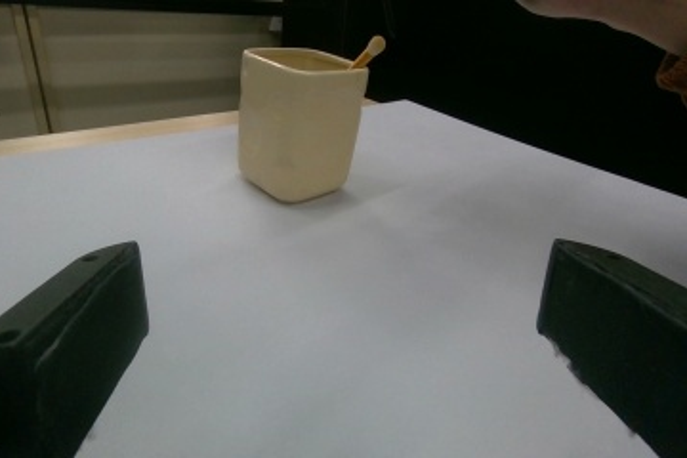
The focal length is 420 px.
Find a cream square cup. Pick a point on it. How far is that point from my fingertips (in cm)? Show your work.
Where the fingertips would meet: pixel (335, 256), depth ~ 11.4 cm
Cream square cup: pixel (296, 123), depth ~ 30.7 cm
Forward = object depth - fingertip depth = 30.7 - 11.4 = 19.3 cm
Right of the fingertips ~ -1.2 cm
Down from the fingertips ~ -8.6 cm
Distance = sqrt(forward**2 + right**2 + down**2) = sqrt(19.3**2 + (-1.2)**2 + (-8.6)**2) = 21.2 cm
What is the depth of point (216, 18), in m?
1.60
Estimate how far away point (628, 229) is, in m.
0.39
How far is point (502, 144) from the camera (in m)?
0.57
